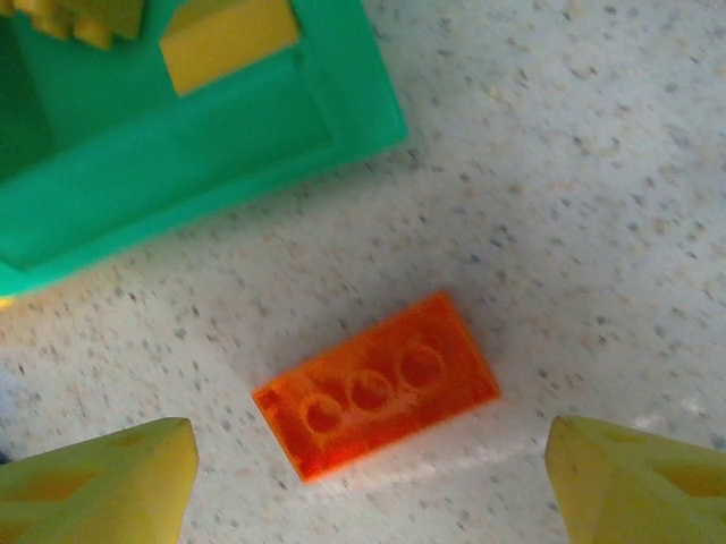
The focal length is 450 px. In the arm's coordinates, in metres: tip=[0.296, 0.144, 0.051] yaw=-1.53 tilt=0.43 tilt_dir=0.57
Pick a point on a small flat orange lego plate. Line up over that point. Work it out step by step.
Small flat orange lego plate: at (377, 385)
Where the gripper would land: (394, 393)
Offset right in the image ≈ -0.005 m
Offset up in the image ≈ 0.001 m
Image right, in the arm's axes = (cos(yaw), sin(yaw)) = (cos(-1.53), sin(-1.53)) = (0.041, -0.999)
Image up, in the arm's axes = (-sin(yaw), cos(yaw)) = (0.999, 0.041)
Move = offset right · image right + offset up · image up = -0.005 · (0.041, -0.999) + 0.001 · (0.999, 0.041) = (0.001, 0.005) m
New position = tip + move = (0.296, 0.144) + (0.001, 0.005) = (0.297, 0.149) m
Distance to move = √(0.001² + 0.005²) = 0.005 m
Lined up before moving (within 0.02 m)? 0.005 < 0.02, so yes
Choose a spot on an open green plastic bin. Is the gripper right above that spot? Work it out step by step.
Open green plastic bin: at (204, 159)
Where the gripper would land: (394, 393)
Offset right in the image ≈ -0.036 m
Offset up in the image ≈ 0.060 m
Image right, in the arm's axes = (cos(yaw), sin(yaw)) = (cos(-1.53), sin(-1.53)) = (0.041, -0.999)
Image up, in the arm's axes = (-sin(yaw), cos(yaw)) = (0.999, 0.041)
Move = offset right · image right + offset up · image up = -0.036 · (0.041, -0.999) + 0.060 · (0.999, 0.041) = (0.058, 0.038) m
New position = tip + move = (0.296, 0.144) + (0.058, 0.038) = (0.354, 0.182) m
Distance to move = √(0.058² + 0.038²) = 0.069 m
Lined up (within 0.02 m)? 0.069 ≥ 0.02, so no
